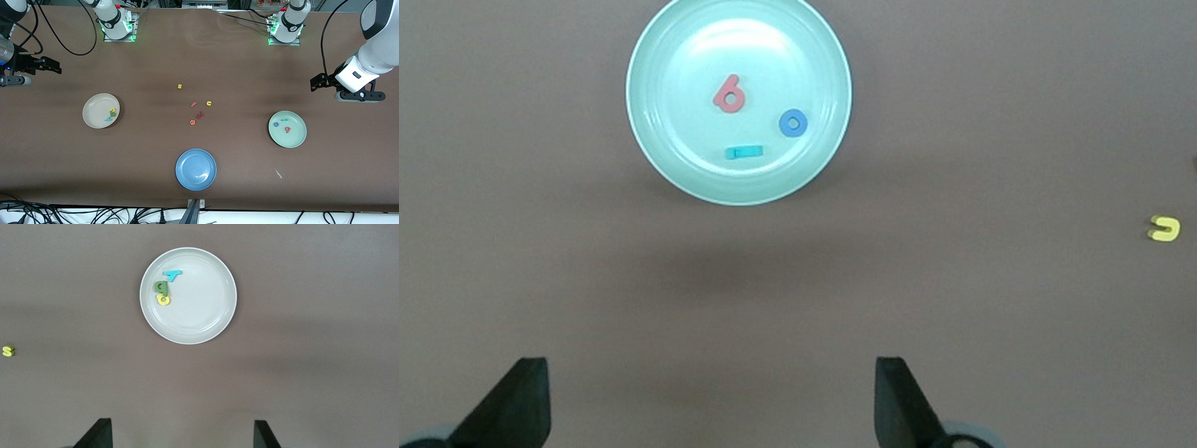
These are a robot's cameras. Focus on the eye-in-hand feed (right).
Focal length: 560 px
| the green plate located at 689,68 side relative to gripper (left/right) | left |
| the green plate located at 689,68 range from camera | 19.6 inches |
